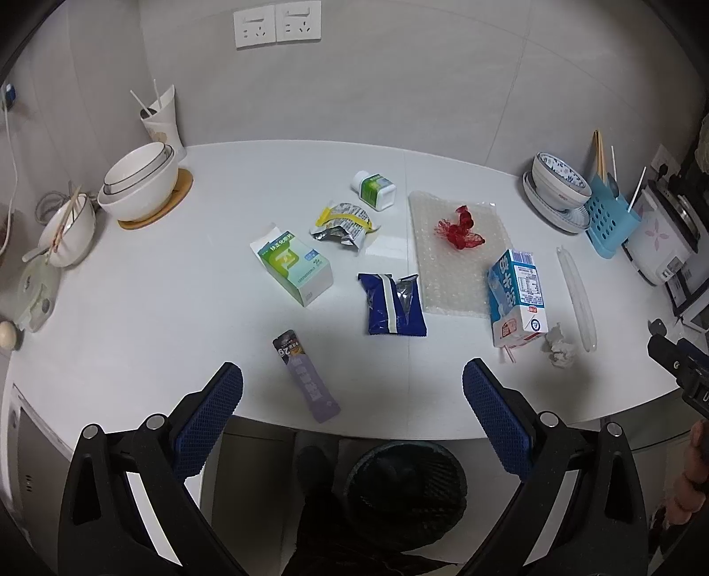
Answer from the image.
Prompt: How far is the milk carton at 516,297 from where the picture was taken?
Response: 26.7 centimetres

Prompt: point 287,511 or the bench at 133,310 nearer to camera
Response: the bench at 133,310

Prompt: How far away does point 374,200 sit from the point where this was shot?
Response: 40.1 centimetres

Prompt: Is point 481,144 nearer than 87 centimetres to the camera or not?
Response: yes

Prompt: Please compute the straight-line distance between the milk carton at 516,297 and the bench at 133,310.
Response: 50.2 centimetres

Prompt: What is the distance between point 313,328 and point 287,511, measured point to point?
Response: 91.9 centimetres

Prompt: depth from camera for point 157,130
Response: 40.8 centimetres

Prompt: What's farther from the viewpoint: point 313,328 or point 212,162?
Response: point 212,162

